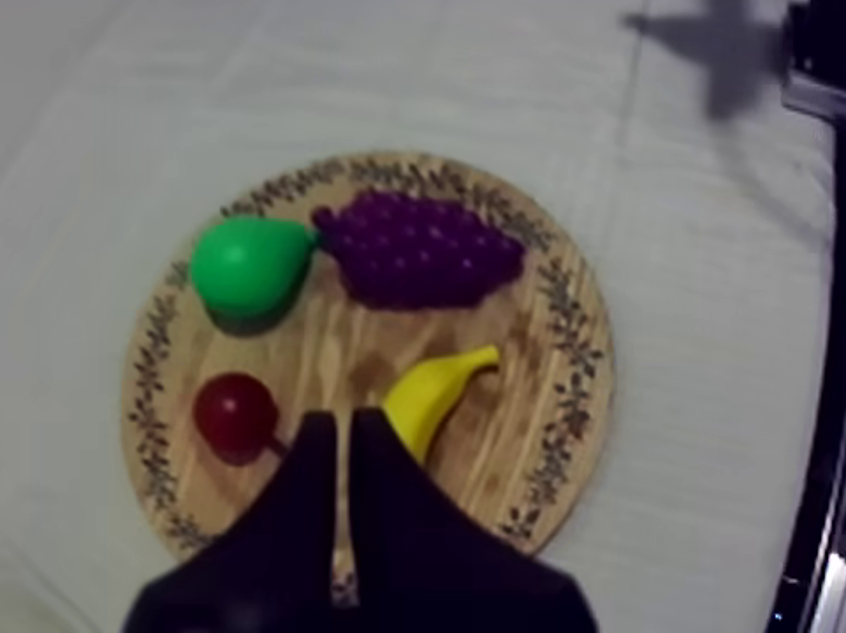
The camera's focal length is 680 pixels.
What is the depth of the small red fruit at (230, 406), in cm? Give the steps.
True size ≈ 5.3 cm
Edge pixels: (213, 380), (261, 452)
Size in pixels = √((261 − 213)² + (452 − 380)²) = 87 px
Distance from the camera = focal length × true size / size in pixels = 680 × 5.3 / 87 = 41.4 cm
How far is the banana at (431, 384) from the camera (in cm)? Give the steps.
True size ≈ 3.5 cm
Edge pixels: (410, 368), (456, 404)
Size in pixels = √((456 − 410)² + (404 − 368)²) = 58 px
Distance from the camera = focal length × true size / size in pixels = 680 × 3.5 / 58 = 41.0 cm
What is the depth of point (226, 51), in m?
0.616
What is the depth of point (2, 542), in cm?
46.3
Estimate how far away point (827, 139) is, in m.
0.393
